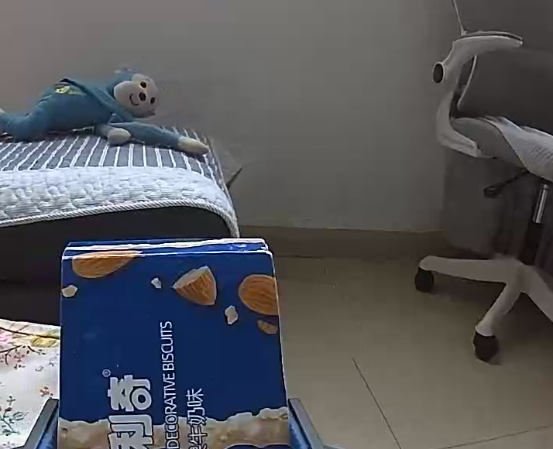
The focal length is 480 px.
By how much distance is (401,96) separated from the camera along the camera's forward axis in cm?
129.8

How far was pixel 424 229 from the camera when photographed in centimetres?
146.8

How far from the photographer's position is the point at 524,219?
4.150ft

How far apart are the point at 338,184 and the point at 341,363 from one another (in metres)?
0.573

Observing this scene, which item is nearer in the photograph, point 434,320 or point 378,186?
point 434,320

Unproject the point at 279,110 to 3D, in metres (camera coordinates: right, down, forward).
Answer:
(0.014, -0.299, 1.235)

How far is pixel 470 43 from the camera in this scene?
0.963m

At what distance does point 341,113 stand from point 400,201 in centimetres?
32.8

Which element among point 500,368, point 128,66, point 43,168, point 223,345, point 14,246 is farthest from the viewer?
point 128,66

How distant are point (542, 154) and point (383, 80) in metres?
0.548

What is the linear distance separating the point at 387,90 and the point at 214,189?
81.4 cm

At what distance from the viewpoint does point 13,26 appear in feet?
3.225

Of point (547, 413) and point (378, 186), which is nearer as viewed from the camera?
point (547, 413)

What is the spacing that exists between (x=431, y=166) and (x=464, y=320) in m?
0.482

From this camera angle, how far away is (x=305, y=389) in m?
0.841

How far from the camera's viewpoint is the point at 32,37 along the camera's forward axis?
3.308 feet

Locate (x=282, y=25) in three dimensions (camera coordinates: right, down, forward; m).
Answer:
(0.034, -0.508, 1.157)

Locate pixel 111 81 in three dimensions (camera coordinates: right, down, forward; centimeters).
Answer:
(-31.4, -29.4, 89.0)

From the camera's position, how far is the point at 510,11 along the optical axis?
3.599 feet

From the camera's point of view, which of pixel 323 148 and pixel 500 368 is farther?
pixel 323 148

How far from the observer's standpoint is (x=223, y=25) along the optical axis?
3.681 ft

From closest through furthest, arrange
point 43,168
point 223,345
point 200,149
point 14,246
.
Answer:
point 223,345 < point 14,246 < point 43,168 < point 200,149

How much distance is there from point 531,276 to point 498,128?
1.348ft
